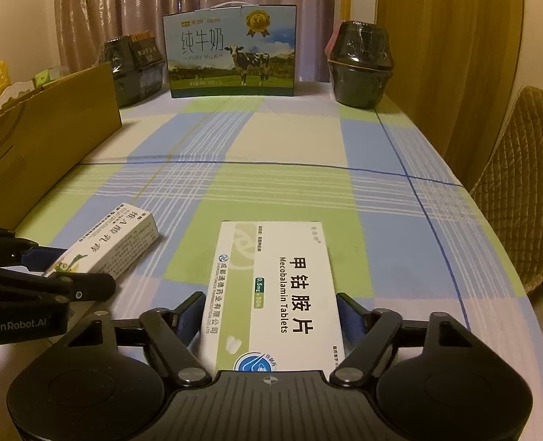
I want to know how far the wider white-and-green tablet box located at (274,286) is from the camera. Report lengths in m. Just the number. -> 0.131
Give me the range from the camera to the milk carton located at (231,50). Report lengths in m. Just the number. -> 0.457
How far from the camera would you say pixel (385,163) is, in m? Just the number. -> 0.313
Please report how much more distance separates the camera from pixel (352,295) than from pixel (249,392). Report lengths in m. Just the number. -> 0.120
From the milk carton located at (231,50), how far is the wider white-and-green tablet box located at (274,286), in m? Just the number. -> 0.505
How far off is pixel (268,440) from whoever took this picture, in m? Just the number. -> 0.036
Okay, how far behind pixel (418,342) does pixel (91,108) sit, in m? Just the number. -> 0.248
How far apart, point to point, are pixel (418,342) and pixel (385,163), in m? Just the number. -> 0.277
